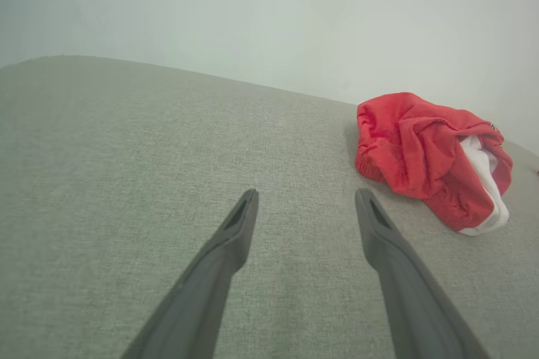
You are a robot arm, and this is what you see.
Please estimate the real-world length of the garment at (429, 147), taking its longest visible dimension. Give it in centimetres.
It comes to about 17.5 centimetres.
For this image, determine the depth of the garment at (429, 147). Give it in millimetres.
229 millimetres, roughly.
